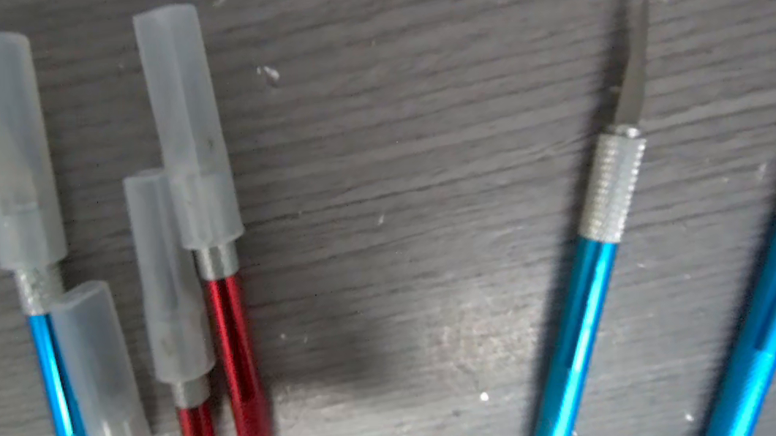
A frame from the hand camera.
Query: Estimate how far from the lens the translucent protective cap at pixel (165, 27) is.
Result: 8.3 cm
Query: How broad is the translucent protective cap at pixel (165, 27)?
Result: 1.1 cm
